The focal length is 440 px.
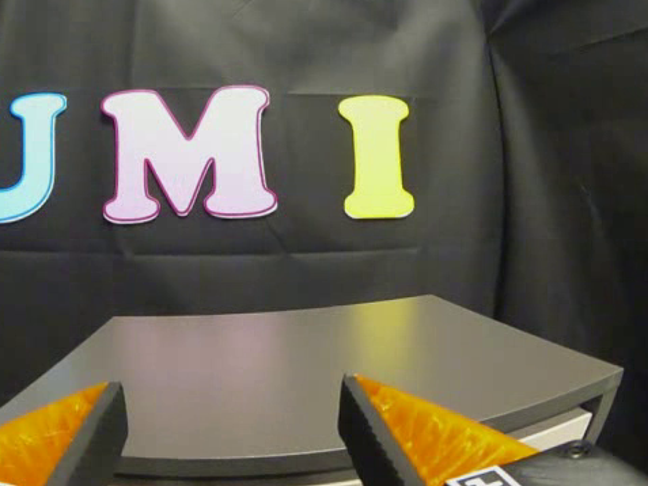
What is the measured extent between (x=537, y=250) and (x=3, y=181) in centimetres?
121.5

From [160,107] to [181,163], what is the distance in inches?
5.77

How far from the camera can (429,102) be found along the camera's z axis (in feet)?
3.28

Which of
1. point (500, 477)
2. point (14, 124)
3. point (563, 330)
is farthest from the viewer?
point (563, 330)

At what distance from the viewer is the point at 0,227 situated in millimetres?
745

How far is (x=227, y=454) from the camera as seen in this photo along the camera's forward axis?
0.21m

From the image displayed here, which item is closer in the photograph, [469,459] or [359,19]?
[469,459]

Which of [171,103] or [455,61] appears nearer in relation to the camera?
[171,103]

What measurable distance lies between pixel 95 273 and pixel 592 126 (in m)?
1.12

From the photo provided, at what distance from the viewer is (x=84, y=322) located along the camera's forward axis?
81.3 centimetres

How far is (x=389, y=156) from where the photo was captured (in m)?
0.98

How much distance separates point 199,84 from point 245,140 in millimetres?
174

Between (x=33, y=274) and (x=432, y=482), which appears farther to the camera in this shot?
(x=33, y=274)

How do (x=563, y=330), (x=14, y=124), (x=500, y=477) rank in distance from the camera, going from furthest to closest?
(x=563, y=330), (x=14, y=124), (x=500, y=477)

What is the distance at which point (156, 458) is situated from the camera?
0.19 m

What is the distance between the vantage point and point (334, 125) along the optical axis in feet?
3.11

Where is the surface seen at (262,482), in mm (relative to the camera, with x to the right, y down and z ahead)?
(-26, 156, 216)

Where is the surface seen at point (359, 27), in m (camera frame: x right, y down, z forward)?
(0.109, -0.586, 0.959)

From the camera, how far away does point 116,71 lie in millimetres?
810

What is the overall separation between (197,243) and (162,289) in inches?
5.22

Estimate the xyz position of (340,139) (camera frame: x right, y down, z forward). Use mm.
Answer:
(41, -258, 952)

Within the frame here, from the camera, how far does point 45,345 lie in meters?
0.79

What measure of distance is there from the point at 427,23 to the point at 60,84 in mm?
908
